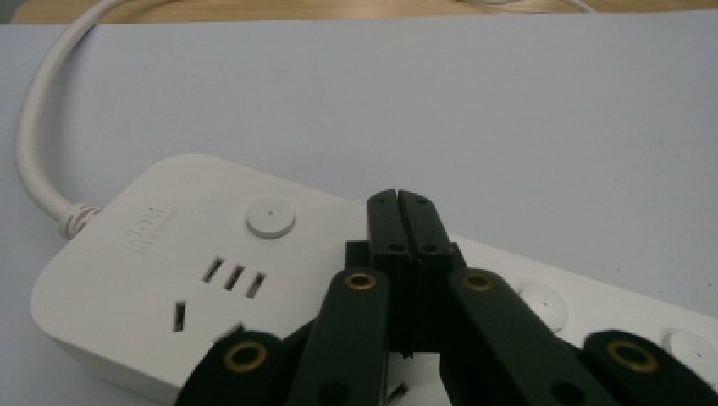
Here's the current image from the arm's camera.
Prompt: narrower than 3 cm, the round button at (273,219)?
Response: Yes.

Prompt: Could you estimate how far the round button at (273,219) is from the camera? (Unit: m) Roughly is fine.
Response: 0.11 m.

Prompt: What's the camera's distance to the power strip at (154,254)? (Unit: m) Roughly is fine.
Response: 0.10 m.

